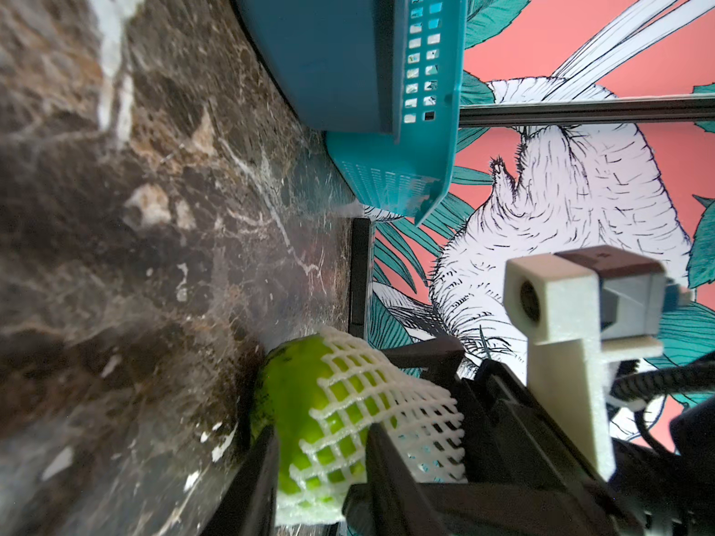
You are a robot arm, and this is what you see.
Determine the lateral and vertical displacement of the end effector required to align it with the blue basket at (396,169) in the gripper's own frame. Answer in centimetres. 6.4 centimetres right, 3.9 centimetres up
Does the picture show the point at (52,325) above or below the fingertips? above
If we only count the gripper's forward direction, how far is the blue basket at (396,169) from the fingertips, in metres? 0.202 metres
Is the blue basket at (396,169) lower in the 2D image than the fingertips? no
